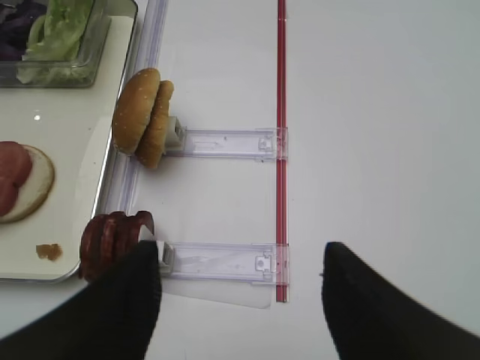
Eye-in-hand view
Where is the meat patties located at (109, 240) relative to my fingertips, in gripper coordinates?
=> left: 4.3 inches, down: 3.7 inches, forward: 6.5 inches
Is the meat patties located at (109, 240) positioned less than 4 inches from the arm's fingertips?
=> no
